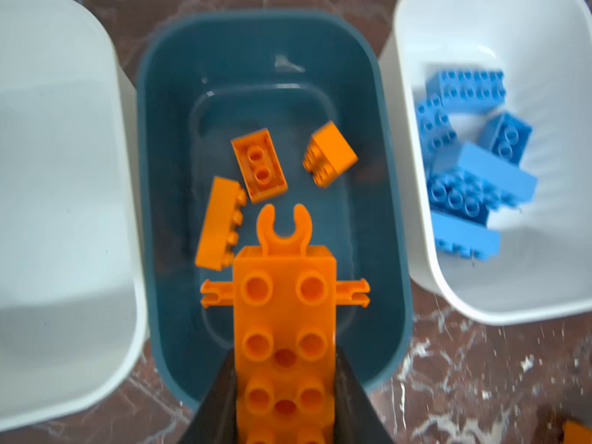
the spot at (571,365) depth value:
25.0 centimetres
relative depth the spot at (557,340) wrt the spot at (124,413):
5.2 centimetres
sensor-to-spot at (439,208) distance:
22.7 centimetres
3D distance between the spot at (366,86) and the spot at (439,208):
11.9 centimetres
